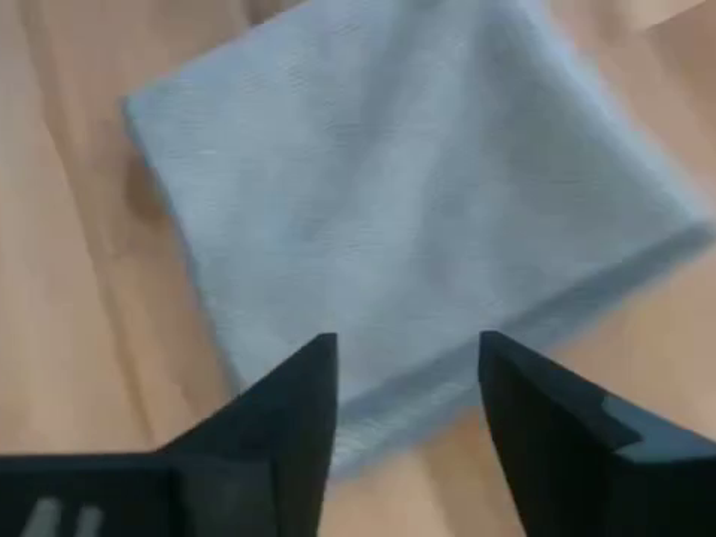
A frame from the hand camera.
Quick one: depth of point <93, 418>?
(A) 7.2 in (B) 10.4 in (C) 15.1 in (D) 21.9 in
(A) 7.2 in

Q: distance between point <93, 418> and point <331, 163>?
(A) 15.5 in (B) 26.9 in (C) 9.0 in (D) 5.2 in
(D) 5.2 in

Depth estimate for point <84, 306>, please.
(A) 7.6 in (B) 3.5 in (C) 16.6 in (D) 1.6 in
(A) 7.6 in

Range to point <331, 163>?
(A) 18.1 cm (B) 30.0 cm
(A) 18.1 cm

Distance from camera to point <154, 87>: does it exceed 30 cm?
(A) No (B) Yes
(A) No

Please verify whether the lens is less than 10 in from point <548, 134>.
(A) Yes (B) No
(A) Yes

